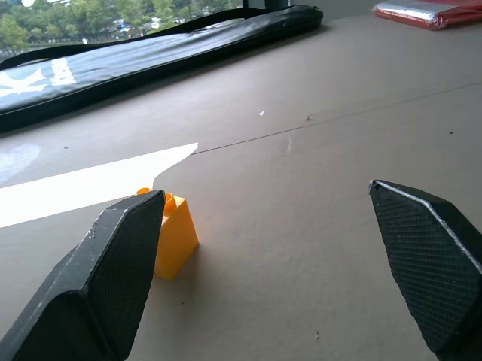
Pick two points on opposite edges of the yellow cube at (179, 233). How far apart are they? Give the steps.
Actual size ≈ 4.5 cm
Edges: (173, 278), (185, 198)
Size in the image = √((185 − 173)² + (278 − 198)²) = 81 px
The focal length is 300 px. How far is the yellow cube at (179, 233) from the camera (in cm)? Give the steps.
Distance from the camera = focal length × actual size / size in the image = 300 × 4.5 / 81 = 16.7 cm
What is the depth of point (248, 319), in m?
0.136
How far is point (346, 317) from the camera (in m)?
0.129
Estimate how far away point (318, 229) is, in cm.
17.8
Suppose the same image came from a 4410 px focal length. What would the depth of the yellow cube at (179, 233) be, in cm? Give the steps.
Distance from the camera = focal length × actual size / size in the image = 4410 × 4.5 / 81 = 245.0 cm
